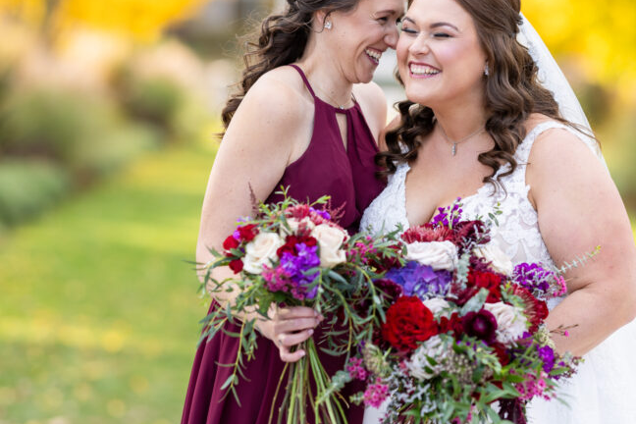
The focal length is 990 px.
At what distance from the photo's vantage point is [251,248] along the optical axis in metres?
2.69

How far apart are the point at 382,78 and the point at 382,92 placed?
966 inches

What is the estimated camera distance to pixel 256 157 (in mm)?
3221

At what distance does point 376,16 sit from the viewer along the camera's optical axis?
351 centimetres

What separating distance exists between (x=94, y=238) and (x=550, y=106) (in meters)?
10.4

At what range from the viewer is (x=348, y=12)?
11.5 ft

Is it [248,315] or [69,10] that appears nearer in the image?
[248,315]

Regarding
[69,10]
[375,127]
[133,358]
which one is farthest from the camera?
[69,10]

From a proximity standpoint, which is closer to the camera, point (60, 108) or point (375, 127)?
point (375, 127)

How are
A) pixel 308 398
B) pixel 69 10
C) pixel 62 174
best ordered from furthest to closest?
1. pixel 69 10
2. pixel 62 174
3. pixel 308 398

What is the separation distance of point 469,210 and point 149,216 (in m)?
12.2

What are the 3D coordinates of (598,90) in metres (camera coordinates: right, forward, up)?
(5.99, 20.84, 2.59)

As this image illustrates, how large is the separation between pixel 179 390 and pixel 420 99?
4.91 m

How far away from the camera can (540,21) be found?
2100cm

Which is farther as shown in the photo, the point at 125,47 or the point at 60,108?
the point at 125,47

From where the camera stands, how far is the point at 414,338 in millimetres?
2609

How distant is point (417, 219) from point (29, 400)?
15.5 ft

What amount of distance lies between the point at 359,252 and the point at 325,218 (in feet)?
0.45

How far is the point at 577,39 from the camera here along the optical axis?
21573 millimetres

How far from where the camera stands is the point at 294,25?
11.7 feet

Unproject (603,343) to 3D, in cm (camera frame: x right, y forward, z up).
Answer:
(97, 334, -45)

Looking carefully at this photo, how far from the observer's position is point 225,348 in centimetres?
345

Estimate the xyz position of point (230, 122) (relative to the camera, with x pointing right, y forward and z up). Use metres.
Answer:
(-0.31, 3.48, 0.32)
